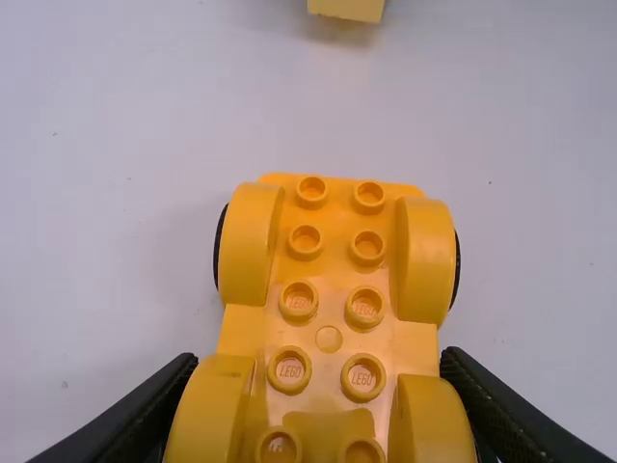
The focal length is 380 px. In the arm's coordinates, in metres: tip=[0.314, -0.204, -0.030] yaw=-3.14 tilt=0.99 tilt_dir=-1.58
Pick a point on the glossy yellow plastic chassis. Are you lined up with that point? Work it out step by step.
Glossy yellow plastic chassis: at (328, 313)
Where the gripper would land, going straight down: (318, 371)
Gap right in the image ≈ 0.003 m
Gap up in the image ≈ 0.010 m
Image right, in the arm's axes = (cos(yaw), sin(yaw)) = (cos(-3.14), sin(-3.14)) = (-1.000, -0.002)
Image up, in the arm's axes = (-sin(yaw), cos(yaw)) = (0.002, -1.000)
Move = gap right × image right + gap up × image up = 0.003 × (-1.000, -0.002) + 0.010 × (0.002, -1.000) = (-0.003, -0.010) m
New position = tip + move = (0.314, -0.204) + (-0.003, -0.010) = (0.311, -0.214) m
Length of the move = √((-0.003)² + (-0.010)²) = 0.010 m
Lined up (within 0.02 m)? 0.010 < 0.02, so yes
